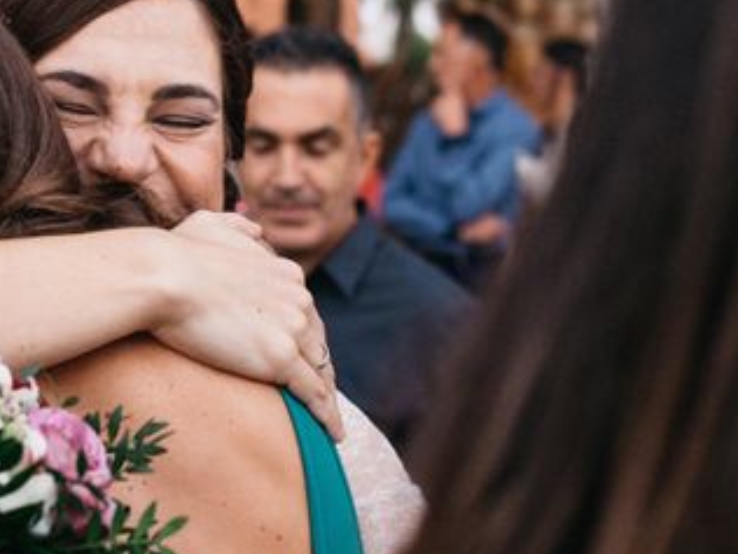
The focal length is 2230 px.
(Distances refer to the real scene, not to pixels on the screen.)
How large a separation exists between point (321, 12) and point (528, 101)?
8880mm

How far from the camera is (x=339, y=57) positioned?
5.44m

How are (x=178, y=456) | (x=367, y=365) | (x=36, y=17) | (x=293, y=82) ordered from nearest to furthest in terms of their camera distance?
(x=178, y=456)
(x=36, y=17)
(x=367, y=365)
(x=293, y=82)

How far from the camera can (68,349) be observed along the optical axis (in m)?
1.87

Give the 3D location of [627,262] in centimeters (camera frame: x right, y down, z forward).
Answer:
(11, -1, 98)

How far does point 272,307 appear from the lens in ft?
6.48

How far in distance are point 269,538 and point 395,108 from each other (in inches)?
420

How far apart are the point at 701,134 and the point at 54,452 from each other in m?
0.86

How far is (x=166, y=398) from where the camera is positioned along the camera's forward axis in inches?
74.7

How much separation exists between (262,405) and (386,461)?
21 cm

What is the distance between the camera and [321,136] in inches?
207

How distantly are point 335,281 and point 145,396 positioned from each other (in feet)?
9.23

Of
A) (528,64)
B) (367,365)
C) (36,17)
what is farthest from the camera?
(528,64)

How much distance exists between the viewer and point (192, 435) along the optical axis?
1.87m

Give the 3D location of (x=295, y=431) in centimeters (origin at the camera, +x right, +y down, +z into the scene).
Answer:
(-6, 13, 193)

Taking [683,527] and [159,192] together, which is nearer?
[683,527]

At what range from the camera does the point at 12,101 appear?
1.97 m

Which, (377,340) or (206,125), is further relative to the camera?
(377,340)

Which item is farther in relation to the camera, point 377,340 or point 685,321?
point 377,340

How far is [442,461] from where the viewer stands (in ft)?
3.38

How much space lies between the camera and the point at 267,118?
5294 millimetres

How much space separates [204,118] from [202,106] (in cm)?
1

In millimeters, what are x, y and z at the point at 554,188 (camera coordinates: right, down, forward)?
(85, -41, 1029)
